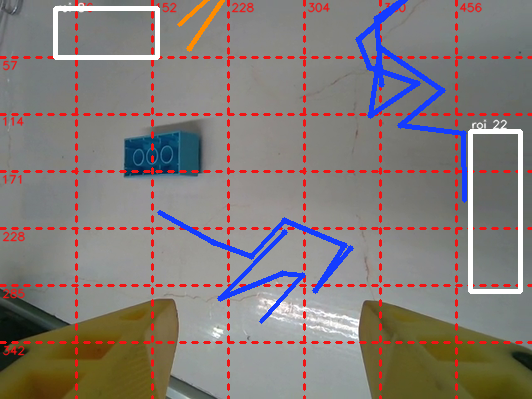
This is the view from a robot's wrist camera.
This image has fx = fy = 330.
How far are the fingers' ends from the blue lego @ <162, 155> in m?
0.18
